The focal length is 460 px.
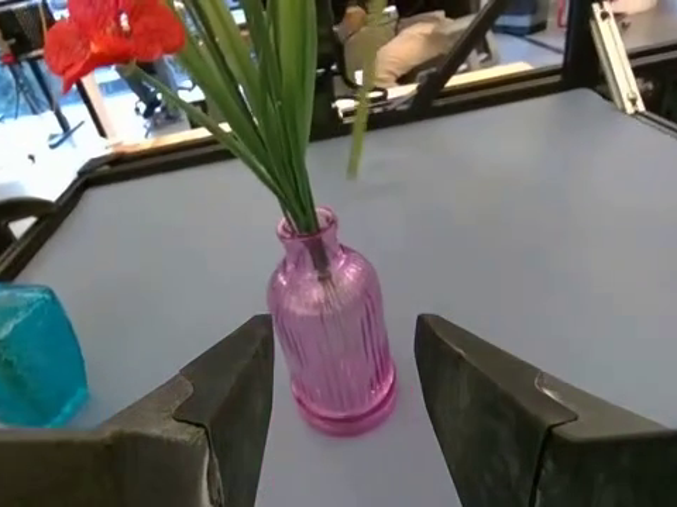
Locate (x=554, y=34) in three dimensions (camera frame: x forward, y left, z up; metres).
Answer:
(3.971, -1.803, 1.838)

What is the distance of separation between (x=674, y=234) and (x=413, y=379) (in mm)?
247

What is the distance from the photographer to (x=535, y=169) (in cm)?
49.7

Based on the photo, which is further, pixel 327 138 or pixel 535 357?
pixel 327 138

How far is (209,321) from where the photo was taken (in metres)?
0.375

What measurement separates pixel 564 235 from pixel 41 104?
14.239ft

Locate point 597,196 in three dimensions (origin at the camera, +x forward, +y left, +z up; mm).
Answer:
(437, -236, 52)

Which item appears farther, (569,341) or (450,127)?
(450,127)

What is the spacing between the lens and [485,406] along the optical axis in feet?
0.244

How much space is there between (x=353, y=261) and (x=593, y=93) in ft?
1.871

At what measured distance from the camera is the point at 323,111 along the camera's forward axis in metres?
0.655

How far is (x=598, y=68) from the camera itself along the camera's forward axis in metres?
0.642

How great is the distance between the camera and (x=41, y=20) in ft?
10.242

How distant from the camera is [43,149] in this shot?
353.7 cm

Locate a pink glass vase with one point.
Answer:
(333, 338)

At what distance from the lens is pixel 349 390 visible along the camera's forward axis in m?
0.253

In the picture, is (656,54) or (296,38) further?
(656,54)

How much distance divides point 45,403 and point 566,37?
73.2 cm
